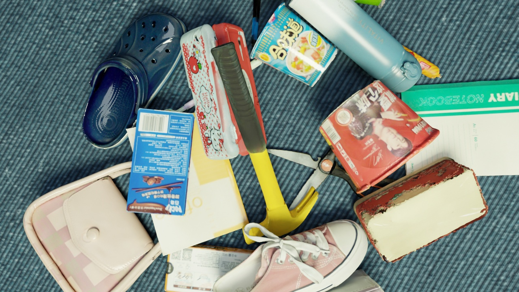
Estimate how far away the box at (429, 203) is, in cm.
54.0
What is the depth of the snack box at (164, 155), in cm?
56.8
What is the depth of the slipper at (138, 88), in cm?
60.0
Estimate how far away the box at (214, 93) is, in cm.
57.9
